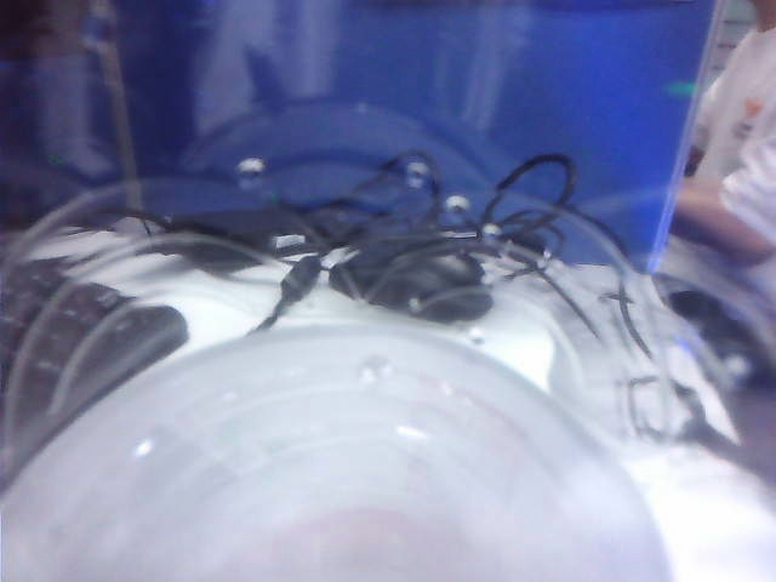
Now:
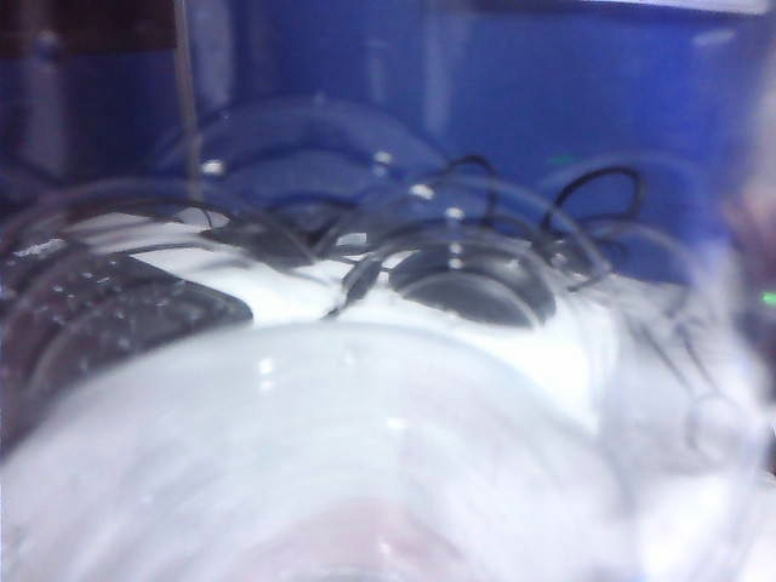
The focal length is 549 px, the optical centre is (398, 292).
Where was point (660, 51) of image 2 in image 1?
[594, 40]
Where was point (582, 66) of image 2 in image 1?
[520, 57]
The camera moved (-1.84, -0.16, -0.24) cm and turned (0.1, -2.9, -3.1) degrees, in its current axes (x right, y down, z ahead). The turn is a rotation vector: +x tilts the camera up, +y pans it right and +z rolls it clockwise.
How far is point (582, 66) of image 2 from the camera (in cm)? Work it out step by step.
Match in image 1: (520, 57)
Lens distortion: small
With the camera's turn undone = (520, 57) rotated by (-0.1, 2.9, 3.1) degrees = (562, 63)
Parallax in x = 562 - 582 = -20 px
Pixels from centre = 562 - 398 = 164 px
Depth = (focal length × move right - pixels from centre × move ahead) / parallax = (549 × (-1.84) - 164 × (-0.24)) / (-20) = (-1010.16 - (-39.36)) / (-20) = -970.8 / (-20) = 48.5 cm
